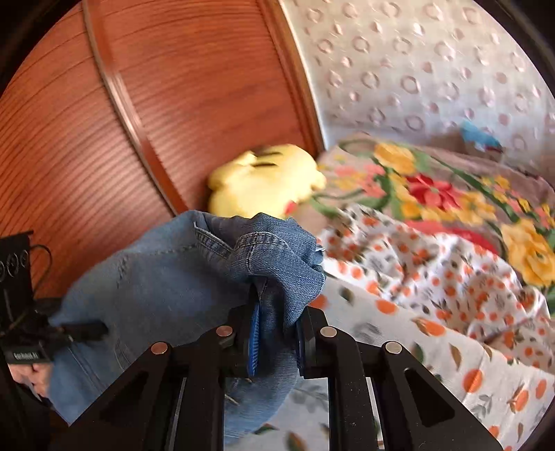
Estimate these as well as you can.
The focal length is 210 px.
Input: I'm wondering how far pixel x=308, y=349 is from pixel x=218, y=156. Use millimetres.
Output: roughly 612mm
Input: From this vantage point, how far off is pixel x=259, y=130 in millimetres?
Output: roughly 677mm
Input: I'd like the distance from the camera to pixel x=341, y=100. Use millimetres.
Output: roughly 1471mm
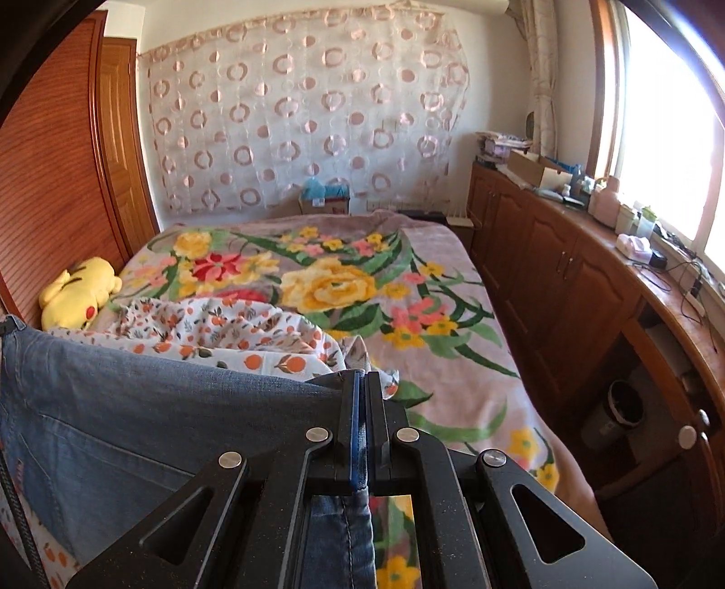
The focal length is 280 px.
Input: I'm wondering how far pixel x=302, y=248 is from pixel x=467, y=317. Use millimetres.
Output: roughly 637mm
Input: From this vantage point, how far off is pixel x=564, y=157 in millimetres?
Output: roughly 1196mm
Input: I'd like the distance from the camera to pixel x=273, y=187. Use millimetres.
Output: roughly 1771mm
